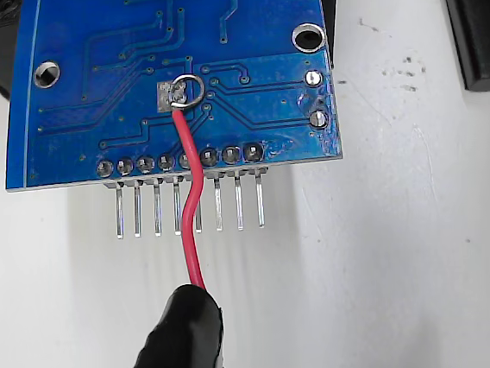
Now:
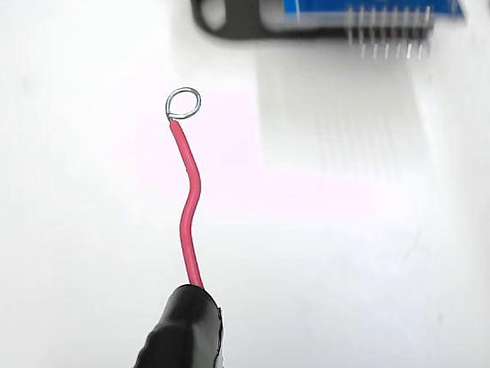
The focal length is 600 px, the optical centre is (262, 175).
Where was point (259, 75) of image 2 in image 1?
hidden
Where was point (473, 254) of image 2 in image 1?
out of view
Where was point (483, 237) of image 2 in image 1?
out of view
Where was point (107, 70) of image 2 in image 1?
out of view
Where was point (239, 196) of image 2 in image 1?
[47, 360]
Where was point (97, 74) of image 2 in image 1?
out of view
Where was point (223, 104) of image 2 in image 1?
[21, 218]
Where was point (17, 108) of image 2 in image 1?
out of view
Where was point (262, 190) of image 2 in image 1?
[72, 353]
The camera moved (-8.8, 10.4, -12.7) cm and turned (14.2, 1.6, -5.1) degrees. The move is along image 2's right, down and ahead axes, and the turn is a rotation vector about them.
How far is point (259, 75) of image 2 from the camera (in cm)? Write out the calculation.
Match in image 1: hidden, so can't triangulate
Depth by eye ~ 35.2 cm
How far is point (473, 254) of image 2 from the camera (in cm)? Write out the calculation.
Match in image 1: out of view, so can't triangulate
Depth by eye ~ 28.9 cm
